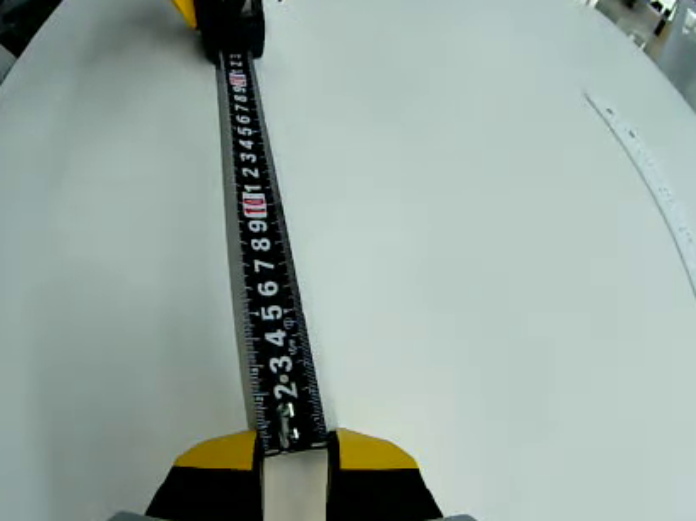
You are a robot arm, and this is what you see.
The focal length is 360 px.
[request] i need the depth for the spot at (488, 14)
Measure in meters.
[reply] I'd say 0.314 meters.
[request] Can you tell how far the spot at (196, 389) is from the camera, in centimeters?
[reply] It's 12.9 centimeters away.
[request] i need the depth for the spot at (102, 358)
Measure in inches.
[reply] Around 4.9 inches.
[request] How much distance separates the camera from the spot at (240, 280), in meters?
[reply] Close to 0.141 meters.
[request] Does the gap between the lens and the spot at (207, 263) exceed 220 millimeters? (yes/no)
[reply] no
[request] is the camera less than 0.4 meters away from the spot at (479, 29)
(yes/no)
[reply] yes
